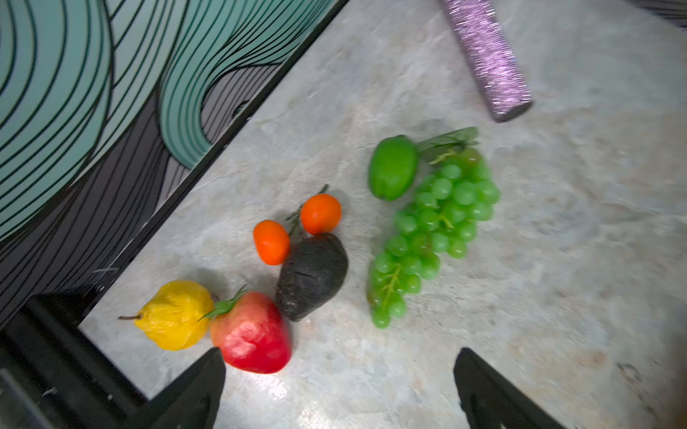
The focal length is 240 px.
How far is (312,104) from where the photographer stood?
0.30m

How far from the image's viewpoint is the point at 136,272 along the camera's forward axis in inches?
10.21

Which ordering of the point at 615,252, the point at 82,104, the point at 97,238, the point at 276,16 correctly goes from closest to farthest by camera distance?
1. the point at 82,104
2. the point at 615,252
3. the point at 97,238
4. the point at 276,16

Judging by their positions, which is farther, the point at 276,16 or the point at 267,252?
the point at 276,16

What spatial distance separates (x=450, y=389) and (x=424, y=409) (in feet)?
0.10

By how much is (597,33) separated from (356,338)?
476 millimetres

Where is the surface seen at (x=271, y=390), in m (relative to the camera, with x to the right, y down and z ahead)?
(-0.064, 0.153, 0.231)

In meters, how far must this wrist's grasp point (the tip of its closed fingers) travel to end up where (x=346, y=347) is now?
0.16

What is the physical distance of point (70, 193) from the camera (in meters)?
0.23

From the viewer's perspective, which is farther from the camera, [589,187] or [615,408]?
[589,187]

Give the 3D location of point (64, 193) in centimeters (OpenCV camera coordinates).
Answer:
(-26.2, -2.4, 23.0)

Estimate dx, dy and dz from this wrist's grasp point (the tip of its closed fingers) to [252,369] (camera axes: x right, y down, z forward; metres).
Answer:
(-0.073, 0.068, 0.112)

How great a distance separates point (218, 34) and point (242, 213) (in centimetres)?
19.1

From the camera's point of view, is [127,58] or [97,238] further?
[97,238]

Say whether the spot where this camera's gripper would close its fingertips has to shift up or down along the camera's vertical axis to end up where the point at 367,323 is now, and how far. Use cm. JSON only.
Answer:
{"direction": "down", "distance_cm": 4.6}

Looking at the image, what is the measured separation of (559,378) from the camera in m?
0.23

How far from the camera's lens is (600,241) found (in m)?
0.26

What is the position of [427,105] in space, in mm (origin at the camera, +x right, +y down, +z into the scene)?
(110, -133, 299)

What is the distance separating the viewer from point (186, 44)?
0.819 ft

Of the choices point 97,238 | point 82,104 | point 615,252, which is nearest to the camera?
point 82,104

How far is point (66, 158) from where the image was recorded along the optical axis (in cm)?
21.7

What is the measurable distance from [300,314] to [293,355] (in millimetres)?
53

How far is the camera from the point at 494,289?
247mm

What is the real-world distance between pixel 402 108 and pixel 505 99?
0.11m

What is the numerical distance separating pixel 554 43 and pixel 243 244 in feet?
1.51

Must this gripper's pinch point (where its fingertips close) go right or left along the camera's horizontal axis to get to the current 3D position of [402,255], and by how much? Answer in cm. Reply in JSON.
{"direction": "right", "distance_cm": 5.9}

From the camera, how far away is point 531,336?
23.6 cm
